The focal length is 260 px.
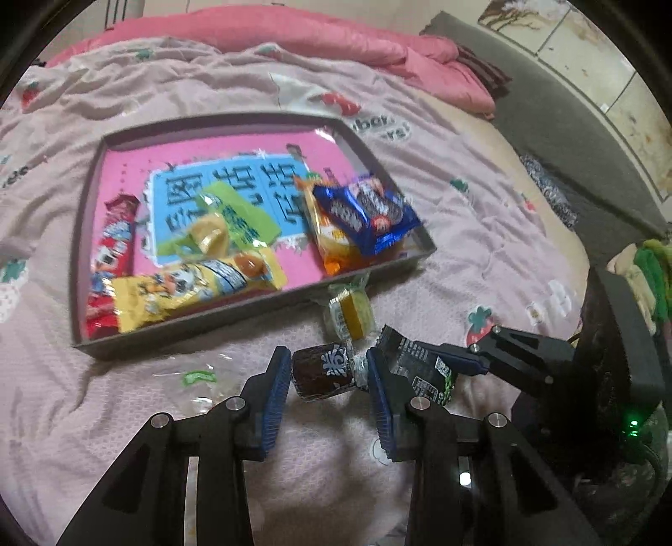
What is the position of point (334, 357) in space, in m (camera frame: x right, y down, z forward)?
(0.002, 0.031, 0.113)

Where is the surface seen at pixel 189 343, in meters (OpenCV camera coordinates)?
(-0.092, 0.036, 0.148)

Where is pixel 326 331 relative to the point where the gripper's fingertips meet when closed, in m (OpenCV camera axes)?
(-0.003, -0.002, 0.063)

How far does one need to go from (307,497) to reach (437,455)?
12.7 cm

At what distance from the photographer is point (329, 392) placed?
0.114m

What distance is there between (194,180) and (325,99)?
252 millimetres

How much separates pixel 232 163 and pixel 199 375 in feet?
0.679

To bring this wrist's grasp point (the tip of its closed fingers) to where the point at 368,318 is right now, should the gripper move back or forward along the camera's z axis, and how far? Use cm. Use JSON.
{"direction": "forward", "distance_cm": 5.6}

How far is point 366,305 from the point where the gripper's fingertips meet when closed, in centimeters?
6.6

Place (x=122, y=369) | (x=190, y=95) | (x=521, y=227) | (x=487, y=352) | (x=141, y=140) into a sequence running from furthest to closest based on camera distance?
1. (x=521, y=227)
2. (x=190, y=95)
3. (x=141, y=140)
4. (x=487, y=352)
5. (x=122, y=369)

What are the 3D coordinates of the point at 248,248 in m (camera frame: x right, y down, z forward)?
(-0.063, -0.029, 0.188)

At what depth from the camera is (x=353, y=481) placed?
0.144m

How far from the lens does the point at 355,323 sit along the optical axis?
17.8 centimetres

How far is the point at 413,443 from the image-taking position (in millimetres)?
65

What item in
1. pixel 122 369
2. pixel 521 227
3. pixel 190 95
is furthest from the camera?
pixel 521 227

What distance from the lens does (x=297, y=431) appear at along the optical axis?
150 millimetres

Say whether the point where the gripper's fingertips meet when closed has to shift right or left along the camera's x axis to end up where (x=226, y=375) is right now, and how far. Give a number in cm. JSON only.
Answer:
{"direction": "left", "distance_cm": 6.6}

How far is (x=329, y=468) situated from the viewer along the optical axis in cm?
14.4

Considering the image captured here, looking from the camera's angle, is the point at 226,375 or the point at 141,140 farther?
the point at 141,140

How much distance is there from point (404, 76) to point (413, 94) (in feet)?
1.312

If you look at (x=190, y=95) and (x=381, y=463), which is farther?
(x=190, y=95)

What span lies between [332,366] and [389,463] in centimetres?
11.4

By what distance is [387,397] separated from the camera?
8.4cm

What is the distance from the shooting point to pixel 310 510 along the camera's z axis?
125 millimetres

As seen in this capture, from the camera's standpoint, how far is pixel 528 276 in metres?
0.315

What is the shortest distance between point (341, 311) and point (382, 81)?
0.597m

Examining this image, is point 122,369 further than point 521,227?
No
